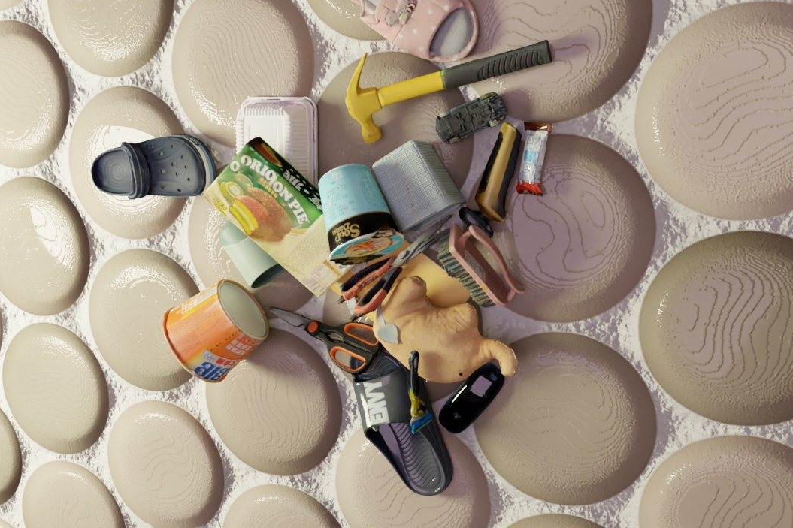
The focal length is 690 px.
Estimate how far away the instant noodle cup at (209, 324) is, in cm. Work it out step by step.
Edges: (176, 358), (259, 303)
Real size ≈ 16.4 cm
Apparent size = sqrt((259 - 176)^2 + (358 - 303)^2) = 100 px
Distance from the camera = focal length * real size / apparent size = 690 * 16.4 / 100 = 113.2 cm
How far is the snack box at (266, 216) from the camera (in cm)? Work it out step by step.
Edges: (228, 165), (347, 270)
Real size ≈ 24.3 cm
Apparent size = sqrt((347 - 228)^2 + (270 - 165)^2) = 159 px
Distance from the camera = focal length * real size / apparent size = 690 * 24.3 / 159 = 105.5 cm
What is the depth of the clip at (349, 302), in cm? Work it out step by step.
Edges: (340, 284), (352, 315)
Real size ≈ 5.3 cm
Apparent size = sqrt((352 - 340)^2 + (315 - 284)^2) = 33 px
Distance from the camera = focal length * real size / apparent size = 690 * 5.3 / 33 = 110.8 cm
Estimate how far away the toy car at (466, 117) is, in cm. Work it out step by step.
Edges: (436, 132), (504, 102)
Real size ≈ 10.7 cm
Apparent size = sqrt((504 - 436)^2 + (132 - 102)^2) = 74 px
Distance from the camera = focal length * real size / apparent size = 690 * 10.7 / 74 = 99.8 cm
